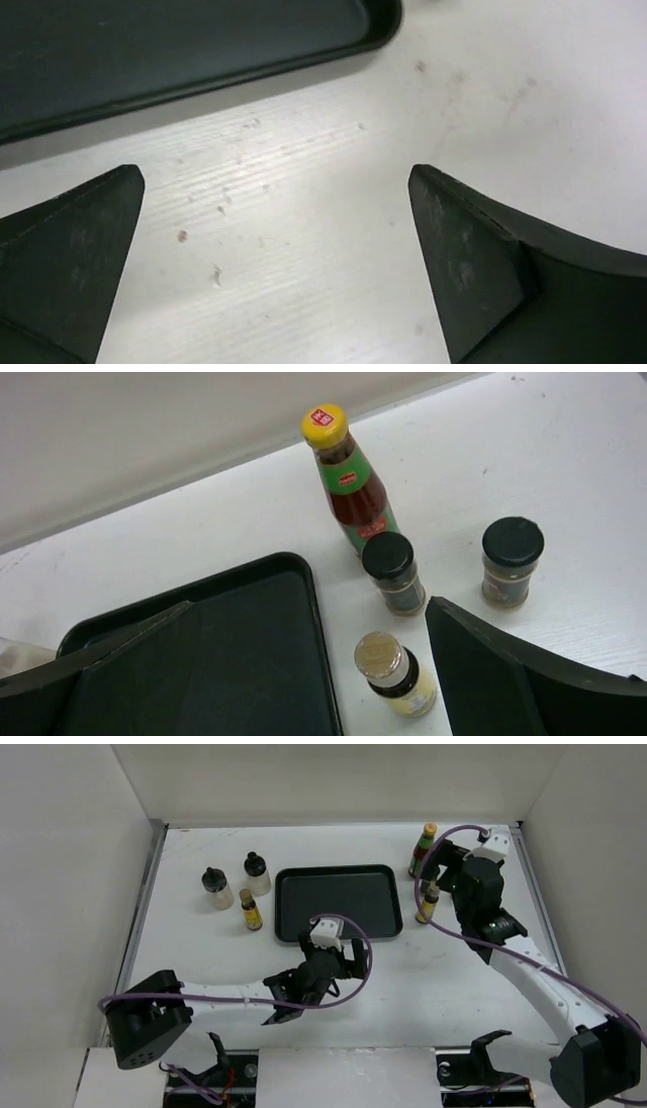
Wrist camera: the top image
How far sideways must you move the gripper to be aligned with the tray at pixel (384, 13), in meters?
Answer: right: 0.072
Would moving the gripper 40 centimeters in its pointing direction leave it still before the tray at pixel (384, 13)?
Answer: no
